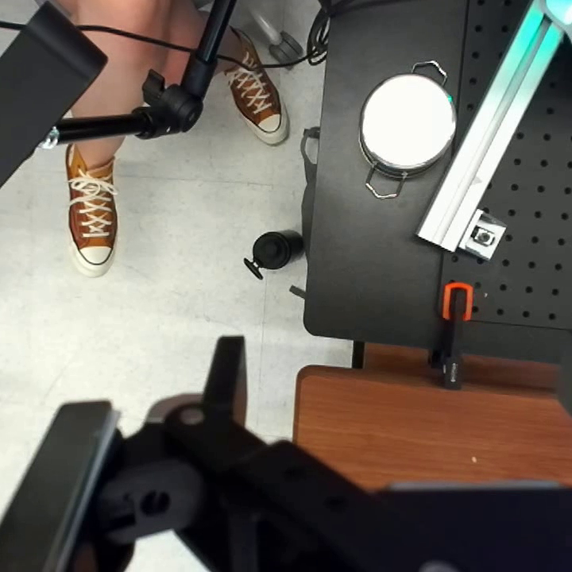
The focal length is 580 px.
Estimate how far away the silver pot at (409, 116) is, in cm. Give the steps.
Actual span ≈ 8.5 cm
Opposite edges: (360, 136), (455, 123)
Span in the image = √((455 - 360)² + (136 - 123)²) = 96 px
Distance = focal length × actual span / span in the image = 580 × 8.5 / 96 = 51.4 cm
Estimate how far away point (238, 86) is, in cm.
137.2
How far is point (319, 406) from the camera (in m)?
0.644
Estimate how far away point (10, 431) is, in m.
1.639
